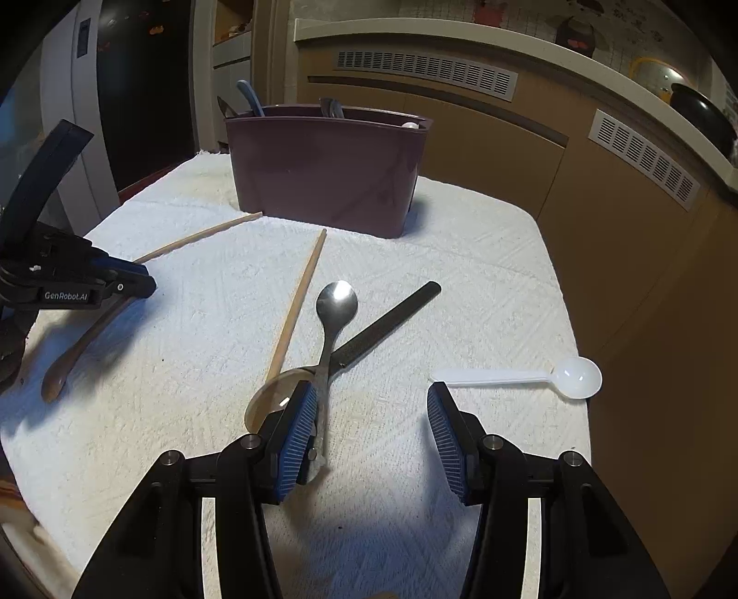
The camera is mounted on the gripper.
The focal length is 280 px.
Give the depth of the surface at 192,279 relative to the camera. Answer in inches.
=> The depth is 7.8 in.
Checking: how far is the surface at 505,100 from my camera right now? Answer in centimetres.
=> That's 46.1 cm.
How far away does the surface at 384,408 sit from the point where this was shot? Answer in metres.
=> Roughly 0.149 m from the viewpoint.
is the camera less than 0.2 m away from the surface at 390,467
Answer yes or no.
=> Yes
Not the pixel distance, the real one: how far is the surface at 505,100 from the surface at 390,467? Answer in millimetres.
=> About 723 mm.
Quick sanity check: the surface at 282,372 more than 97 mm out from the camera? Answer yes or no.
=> Yes
